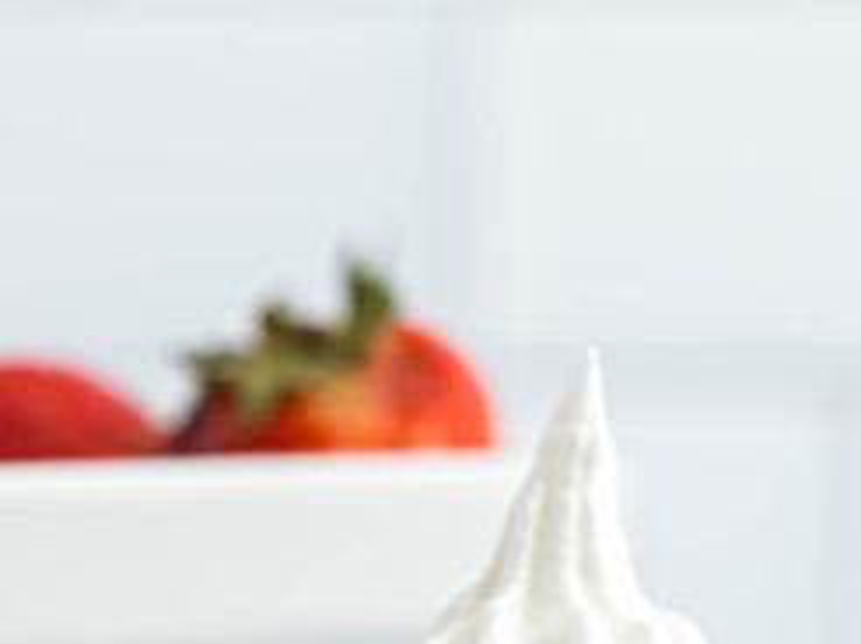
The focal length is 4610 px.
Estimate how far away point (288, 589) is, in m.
0.522
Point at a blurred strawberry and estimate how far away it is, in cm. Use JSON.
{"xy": [337, 386], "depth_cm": 56.2}
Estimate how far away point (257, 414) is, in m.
0.553
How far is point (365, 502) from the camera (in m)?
0.523
